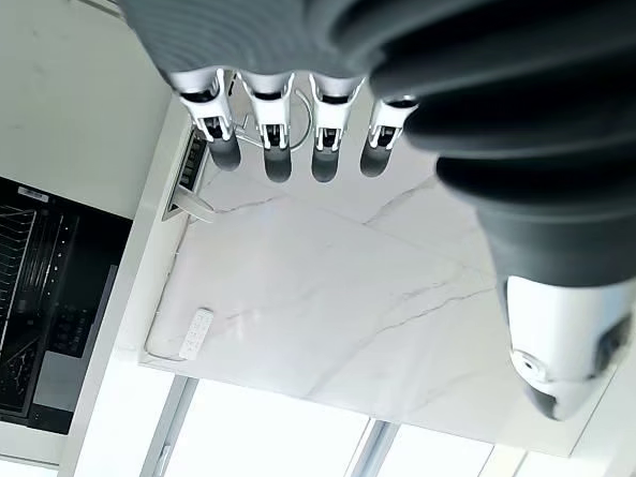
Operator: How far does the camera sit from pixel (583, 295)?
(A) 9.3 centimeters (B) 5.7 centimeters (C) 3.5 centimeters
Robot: A
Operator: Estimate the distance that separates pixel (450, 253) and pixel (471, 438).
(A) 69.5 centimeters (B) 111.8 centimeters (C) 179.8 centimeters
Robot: A
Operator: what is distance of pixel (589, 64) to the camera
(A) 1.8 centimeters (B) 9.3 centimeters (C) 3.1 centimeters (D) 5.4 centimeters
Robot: D
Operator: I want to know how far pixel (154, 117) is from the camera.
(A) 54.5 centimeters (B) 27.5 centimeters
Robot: A
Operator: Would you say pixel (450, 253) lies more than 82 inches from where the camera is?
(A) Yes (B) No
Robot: B
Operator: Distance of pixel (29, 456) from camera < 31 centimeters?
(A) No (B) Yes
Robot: A
